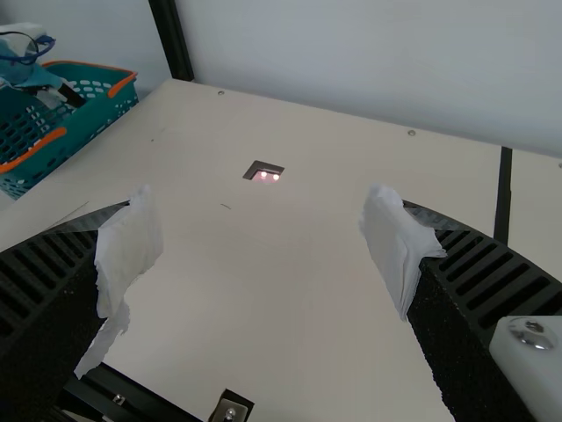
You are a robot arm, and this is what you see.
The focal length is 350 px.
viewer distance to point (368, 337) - 430 mm
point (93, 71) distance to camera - 878 mm
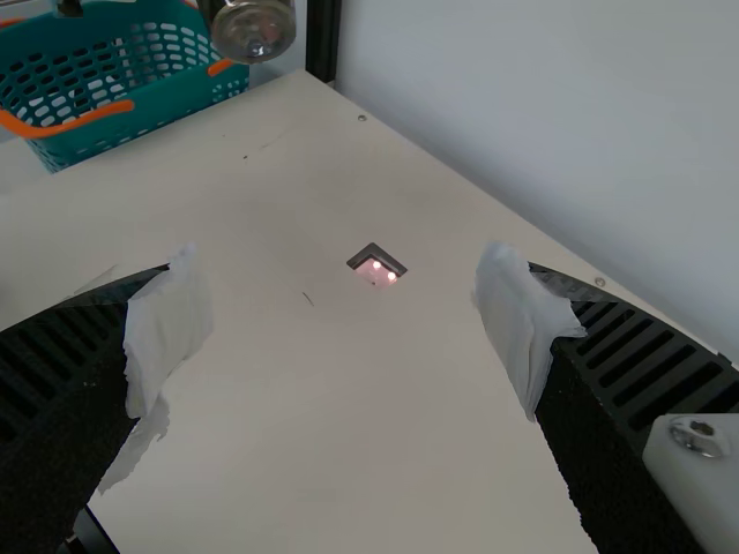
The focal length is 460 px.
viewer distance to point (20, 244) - 534 mm
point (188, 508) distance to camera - 400 mm
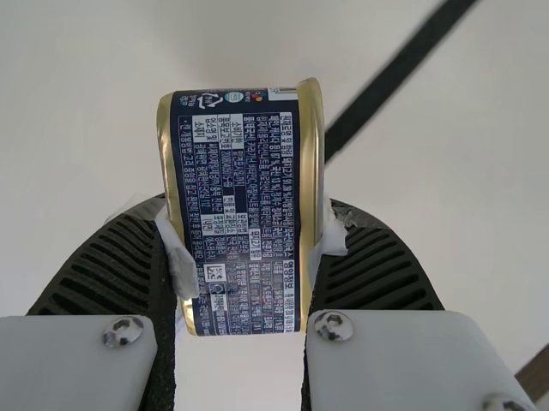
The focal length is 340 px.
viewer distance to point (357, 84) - 241 mm
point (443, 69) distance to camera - 248 mm
